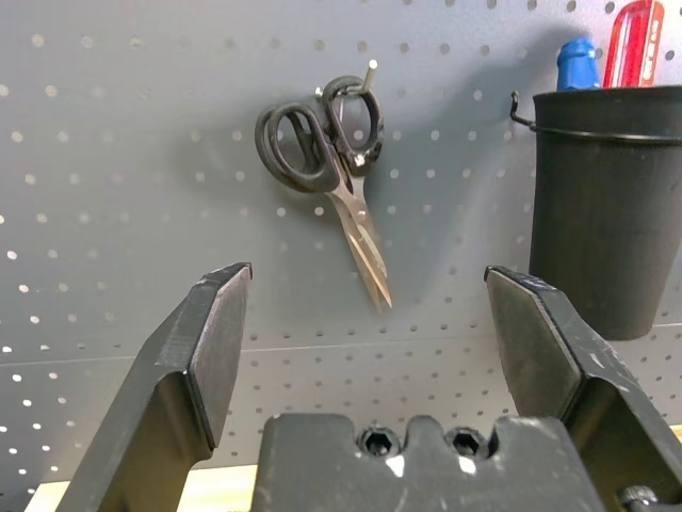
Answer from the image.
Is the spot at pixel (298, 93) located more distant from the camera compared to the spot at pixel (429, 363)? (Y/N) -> N.
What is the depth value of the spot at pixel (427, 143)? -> Around 262 millimetres.
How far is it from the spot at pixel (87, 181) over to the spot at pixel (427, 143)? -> Around 204 millimetres.
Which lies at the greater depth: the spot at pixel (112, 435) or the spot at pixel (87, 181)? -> The spot at pixel (87, 181).
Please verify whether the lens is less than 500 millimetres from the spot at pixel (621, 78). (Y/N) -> Y.
